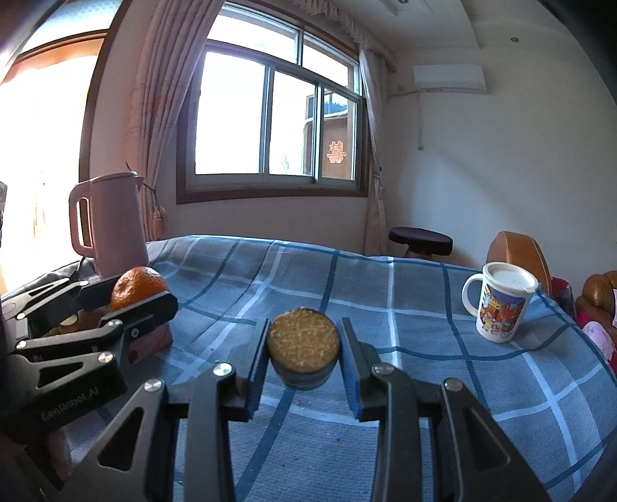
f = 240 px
Tell me the distance between the camera and pixel (407, 336). Give it in centimetres. About 27.4 cm.
Of pixel (123, 134) and pixel (308, 126), which sits deeper in the scene? Pixel (308, 126), I'd say.
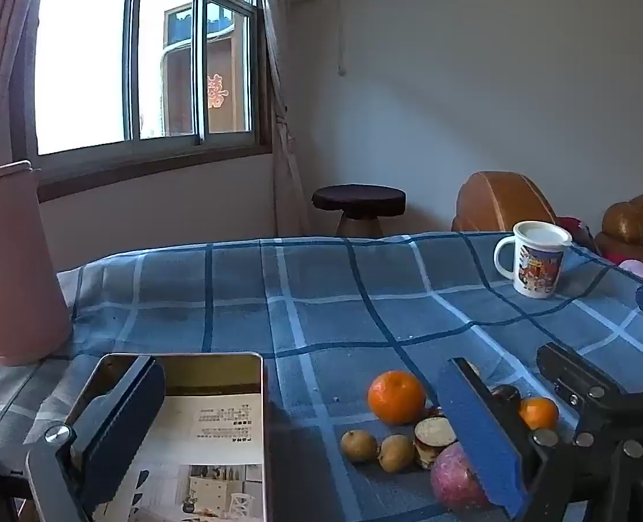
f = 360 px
Tell me the distance between the camera and pixel (233, 40). Give it in centimetres. About 204.4 cm.
Of pixel (312, 501) and pixel (253, 187), which sits deeper in the scene? Pixel (253, 187), I'd say.
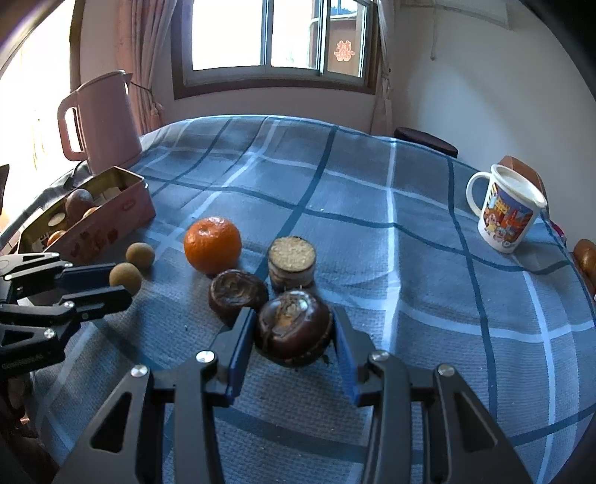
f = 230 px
Tell me the distance between the camera and pixel (390, 110). Give it in centimetres. About 184.9 cm.
Of pixel (386, 383) and pixel (447, 298), which sits deeper in the scene? Pixel (447, 298), I'd say.
